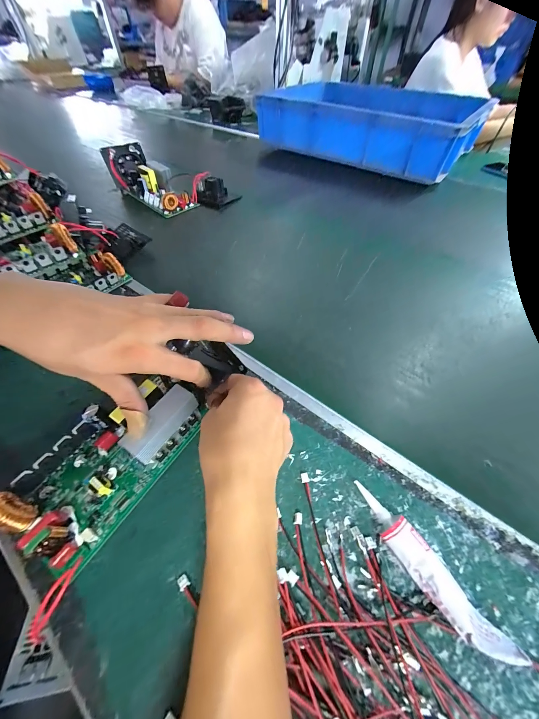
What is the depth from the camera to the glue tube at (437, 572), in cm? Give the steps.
Opposite edges: (353, 481), (518, 665)
Actual size parallel to the image plane ~ 19.0 cm
Size in the image = sqrt((518 - 353)**2 + (665 - 481)**2) = 247 px
Focal length ~ 260 px
Depth = focal length * actual size / size in the image = 260 * 19.0 / 247 = 20.0 cm
